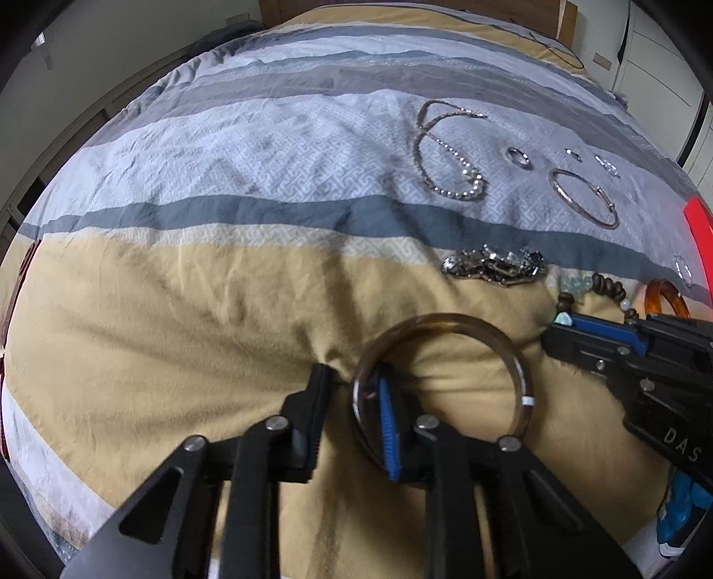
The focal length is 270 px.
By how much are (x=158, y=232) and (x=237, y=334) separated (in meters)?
0.103

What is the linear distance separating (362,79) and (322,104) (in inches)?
3.77

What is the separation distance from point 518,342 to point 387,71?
35.7cm

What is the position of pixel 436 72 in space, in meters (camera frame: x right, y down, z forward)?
(0.111, -0.303, 0.259)

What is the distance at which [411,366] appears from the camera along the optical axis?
0.104 meters

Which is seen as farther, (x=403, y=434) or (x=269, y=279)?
(x=269, y=279)

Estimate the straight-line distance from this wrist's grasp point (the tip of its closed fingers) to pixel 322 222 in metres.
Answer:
0.076

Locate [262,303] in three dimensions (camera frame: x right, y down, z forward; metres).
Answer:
(-0.039, 0.001, 0.115)

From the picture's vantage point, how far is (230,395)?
9.8 centimetres

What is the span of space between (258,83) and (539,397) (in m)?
0.449

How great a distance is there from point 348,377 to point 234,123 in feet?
0.836

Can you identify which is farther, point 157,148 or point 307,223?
point 157,148

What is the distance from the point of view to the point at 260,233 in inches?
5.29

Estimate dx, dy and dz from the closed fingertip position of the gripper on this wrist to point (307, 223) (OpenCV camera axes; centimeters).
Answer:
(-2.3, -7.4, 0.5)

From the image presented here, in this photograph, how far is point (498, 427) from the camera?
8.8 centimetres

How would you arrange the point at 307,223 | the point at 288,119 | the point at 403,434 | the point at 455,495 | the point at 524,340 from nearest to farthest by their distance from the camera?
the point at 455,495 → the point at 403,434 → the point at 524,340 → the point at 307,223 → the point at 288,119

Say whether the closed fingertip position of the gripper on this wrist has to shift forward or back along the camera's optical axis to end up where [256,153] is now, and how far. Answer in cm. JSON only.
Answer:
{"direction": "forward", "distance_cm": 4.2}

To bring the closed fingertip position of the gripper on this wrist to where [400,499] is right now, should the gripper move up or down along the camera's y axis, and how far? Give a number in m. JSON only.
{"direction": "down", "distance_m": 0.037}

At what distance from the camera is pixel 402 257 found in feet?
0.409

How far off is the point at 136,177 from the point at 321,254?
8.68 inches

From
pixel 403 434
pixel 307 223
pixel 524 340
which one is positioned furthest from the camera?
pixel 307 223

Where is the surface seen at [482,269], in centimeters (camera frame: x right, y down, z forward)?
(6.1, -1.4, 11.9)

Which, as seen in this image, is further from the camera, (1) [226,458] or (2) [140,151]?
(2) [140,151]

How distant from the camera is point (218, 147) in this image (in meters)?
0.186

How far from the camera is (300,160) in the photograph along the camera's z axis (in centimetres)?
16.2

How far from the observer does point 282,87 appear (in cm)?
25.6

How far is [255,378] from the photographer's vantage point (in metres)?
0.101
